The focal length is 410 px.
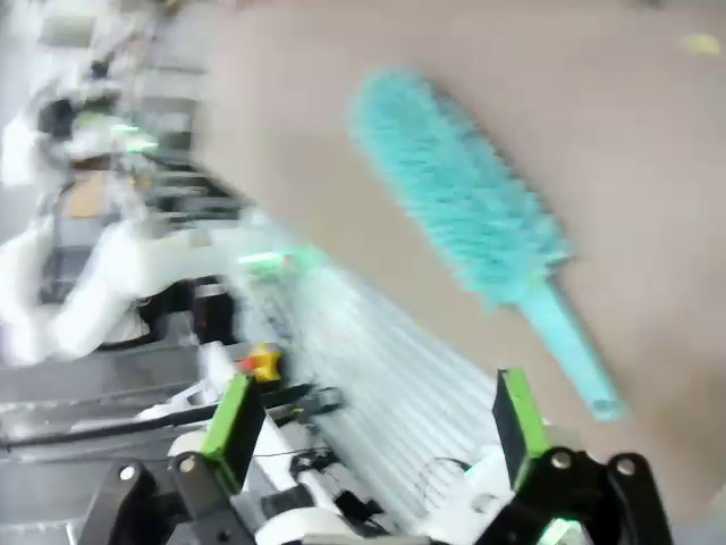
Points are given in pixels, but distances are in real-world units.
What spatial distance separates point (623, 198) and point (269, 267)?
2.644 ft

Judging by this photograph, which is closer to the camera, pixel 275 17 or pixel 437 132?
pixel 437 132

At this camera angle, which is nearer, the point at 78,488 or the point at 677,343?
the point at 677,343

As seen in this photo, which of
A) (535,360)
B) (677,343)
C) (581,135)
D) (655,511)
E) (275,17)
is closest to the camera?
(655,511)

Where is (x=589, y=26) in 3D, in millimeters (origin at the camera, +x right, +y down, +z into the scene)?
(201, -225, 273)

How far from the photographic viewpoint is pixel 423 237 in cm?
46.0

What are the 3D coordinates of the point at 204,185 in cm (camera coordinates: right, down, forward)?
(-97.5, -58.6, 235.3)

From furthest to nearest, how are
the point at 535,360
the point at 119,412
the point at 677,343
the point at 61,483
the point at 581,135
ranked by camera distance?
the point at 119,412, the point at 61,483, the point at 535,360, the point at 581,135, the point at 677,343

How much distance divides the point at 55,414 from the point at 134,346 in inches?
46.18

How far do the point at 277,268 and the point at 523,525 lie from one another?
3.048ft

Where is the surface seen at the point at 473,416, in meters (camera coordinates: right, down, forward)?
(0.172, 0.209, 0.593)

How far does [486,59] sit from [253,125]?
20.43 inches

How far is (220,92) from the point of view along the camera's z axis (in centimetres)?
86.1

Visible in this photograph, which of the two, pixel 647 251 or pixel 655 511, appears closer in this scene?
pixel 655 511

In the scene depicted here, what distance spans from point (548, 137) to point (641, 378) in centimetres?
22.7

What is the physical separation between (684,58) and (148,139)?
7.694 ft

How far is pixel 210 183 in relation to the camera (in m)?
2.360

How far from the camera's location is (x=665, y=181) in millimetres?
254

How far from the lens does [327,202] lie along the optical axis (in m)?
0.591

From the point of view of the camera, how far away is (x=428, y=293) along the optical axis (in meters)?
0.464

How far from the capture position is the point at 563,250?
12.96 inches

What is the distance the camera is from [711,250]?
9.05 inches

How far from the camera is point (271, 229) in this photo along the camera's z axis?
0.980m
